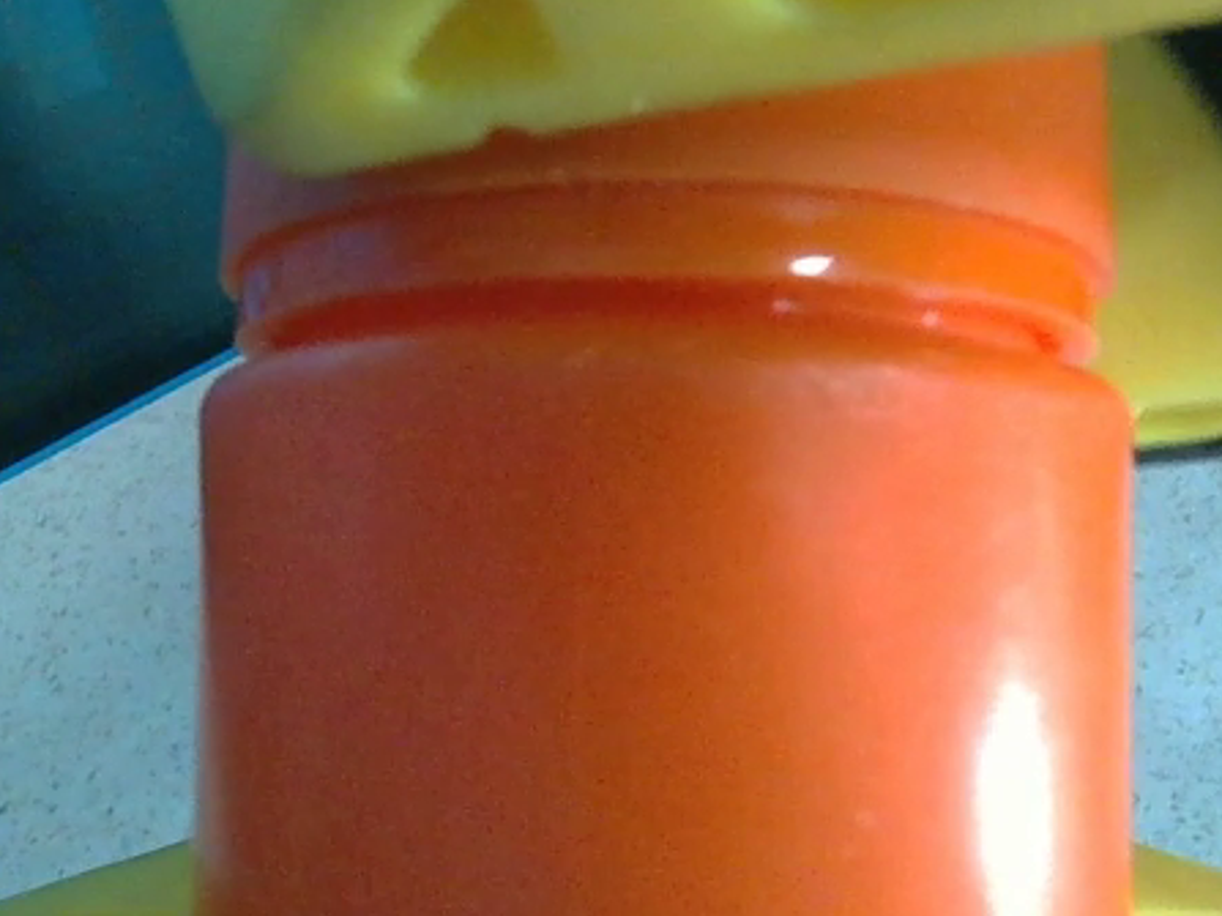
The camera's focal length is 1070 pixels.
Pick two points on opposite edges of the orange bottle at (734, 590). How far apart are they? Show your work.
Actual span ≈ 4.7 cm
Endpoints: (209, 590), (1124, 590)
Apparent span = 1124 - 209 = 915 px
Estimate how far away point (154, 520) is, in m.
0.475
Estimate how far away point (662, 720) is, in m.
0.045
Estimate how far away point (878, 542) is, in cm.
4.6
